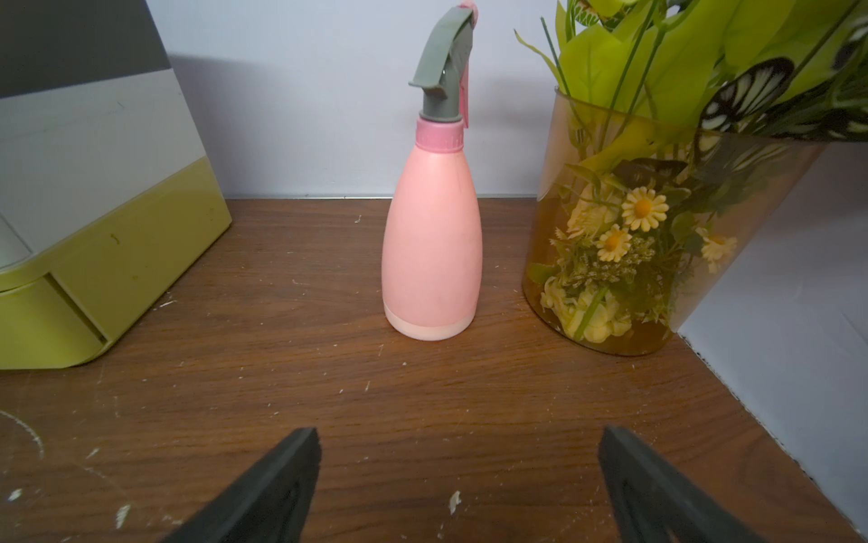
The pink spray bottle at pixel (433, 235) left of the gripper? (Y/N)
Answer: Y
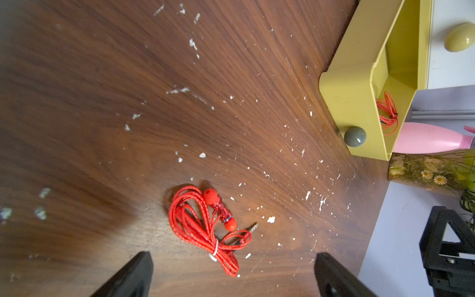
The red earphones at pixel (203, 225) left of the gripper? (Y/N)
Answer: Y
